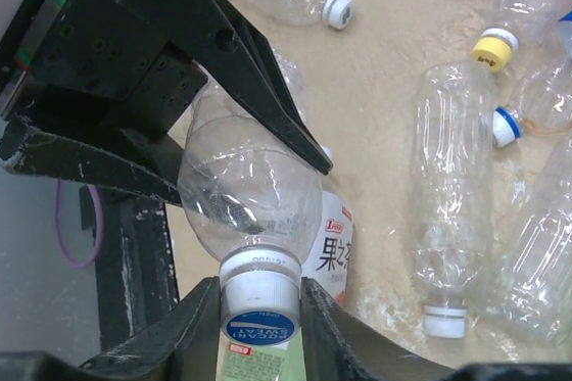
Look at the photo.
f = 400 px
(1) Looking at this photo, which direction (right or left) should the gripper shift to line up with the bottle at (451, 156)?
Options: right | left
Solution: right
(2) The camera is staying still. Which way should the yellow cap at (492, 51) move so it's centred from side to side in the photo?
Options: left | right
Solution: left
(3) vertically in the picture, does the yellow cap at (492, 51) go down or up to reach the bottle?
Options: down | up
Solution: down
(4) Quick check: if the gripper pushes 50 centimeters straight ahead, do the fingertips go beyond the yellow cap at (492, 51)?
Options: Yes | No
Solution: Yes
